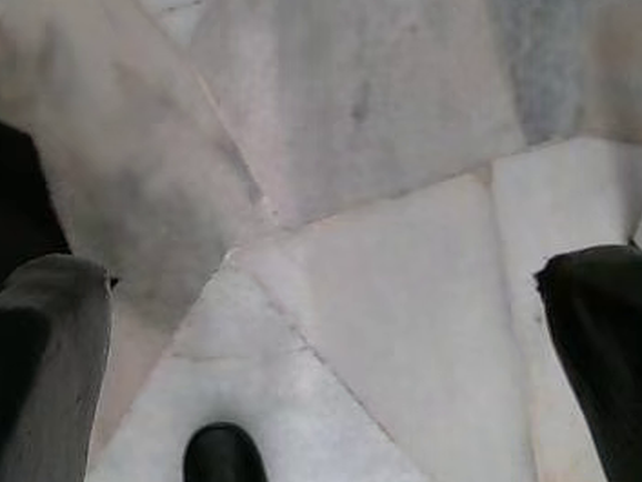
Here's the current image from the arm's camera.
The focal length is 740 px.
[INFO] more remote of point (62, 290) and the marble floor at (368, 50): marble floor at (368, 50)
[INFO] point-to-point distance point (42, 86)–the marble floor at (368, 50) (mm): 308
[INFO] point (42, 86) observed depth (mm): 657
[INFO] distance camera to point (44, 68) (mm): 658
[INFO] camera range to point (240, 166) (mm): 661
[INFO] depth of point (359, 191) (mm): 665
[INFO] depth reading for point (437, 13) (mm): 680
